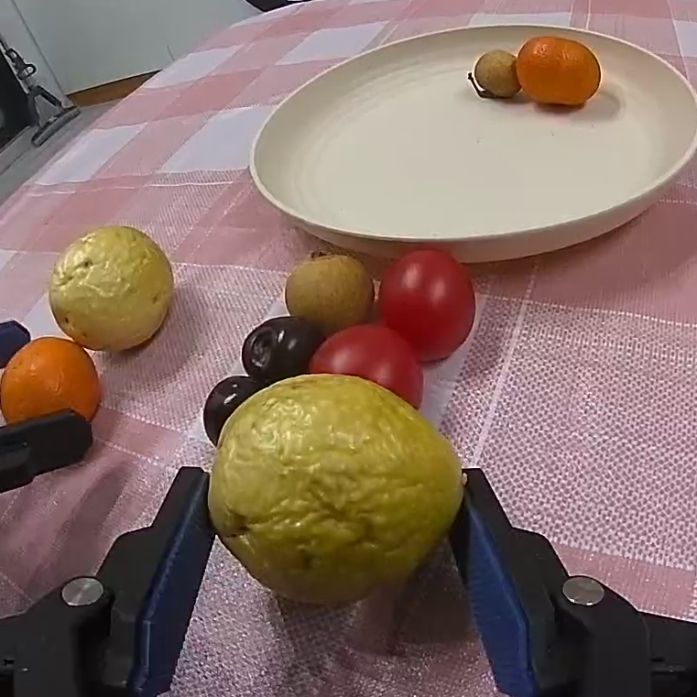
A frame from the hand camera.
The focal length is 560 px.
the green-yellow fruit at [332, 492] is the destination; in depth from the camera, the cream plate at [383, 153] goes closer
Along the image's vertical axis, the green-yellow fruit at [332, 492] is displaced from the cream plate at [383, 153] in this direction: down.
